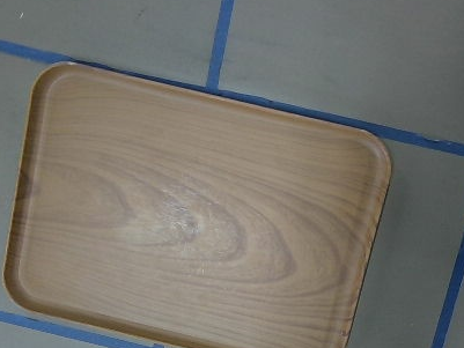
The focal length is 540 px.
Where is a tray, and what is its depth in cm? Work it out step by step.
Position in the image: (188, 219)
Edge pixels: (19, 180), (366, 261)
Apparent size = √((366 − 19)² + (261 − 180)²) = 356 px
Physical size ≈ 31.3 cm
Distance from the camera = focal length × physical size / apparent size = 540 × 31.3 / 356 = 47.5 cm
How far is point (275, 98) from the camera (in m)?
0.455
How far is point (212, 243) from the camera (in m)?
0.475
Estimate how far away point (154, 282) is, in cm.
48.3
